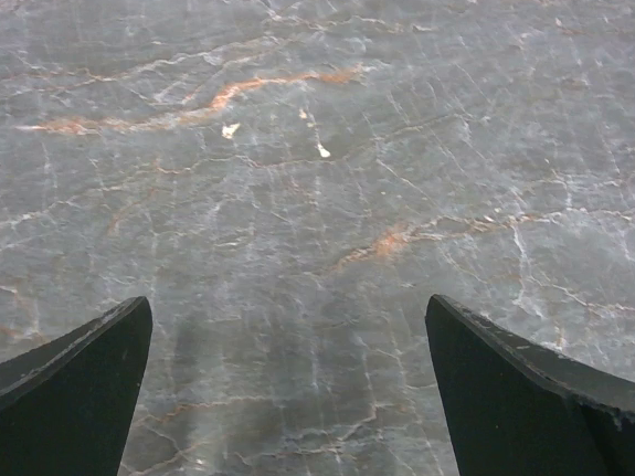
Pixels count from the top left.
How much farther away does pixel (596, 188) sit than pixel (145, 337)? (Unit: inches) ~4.3 in
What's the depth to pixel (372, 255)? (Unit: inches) ~8.5 in
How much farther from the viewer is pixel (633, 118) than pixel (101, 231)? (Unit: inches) ~2.5 in
